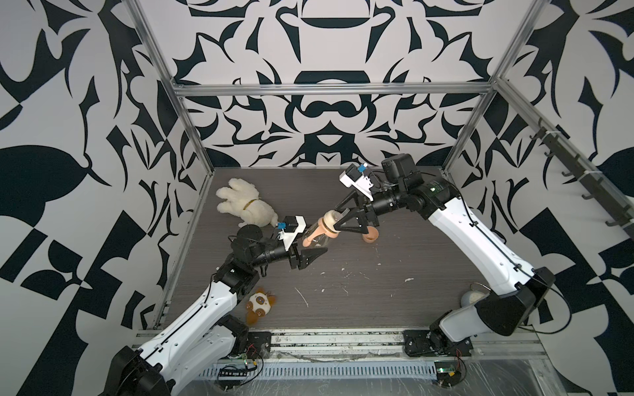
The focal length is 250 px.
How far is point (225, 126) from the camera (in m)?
1.08
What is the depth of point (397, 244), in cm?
98.1
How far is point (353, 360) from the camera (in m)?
0.73
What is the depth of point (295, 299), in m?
0.85
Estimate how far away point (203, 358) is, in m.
0.54
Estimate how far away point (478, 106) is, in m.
1.00
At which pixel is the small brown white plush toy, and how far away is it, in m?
(260, 304), 0.805 m
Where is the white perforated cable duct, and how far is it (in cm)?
(348, 370), 71.9 cm
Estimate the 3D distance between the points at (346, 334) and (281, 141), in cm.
81.2
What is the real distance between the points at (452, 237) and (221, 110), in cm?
95.4
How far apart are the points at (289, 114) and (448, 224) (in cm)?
78.1
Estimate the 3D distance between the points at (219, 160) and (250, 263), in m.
0.81
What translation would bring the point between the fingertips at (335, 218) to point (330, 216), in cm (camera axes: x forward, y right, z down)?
-0.9, -1.3, -0.6
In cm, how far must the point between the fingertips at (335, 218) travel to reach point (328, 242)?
6.8
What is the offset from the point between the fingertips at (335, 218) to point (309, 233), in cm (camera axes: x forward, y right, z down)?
6.8, -6.8, 4.7
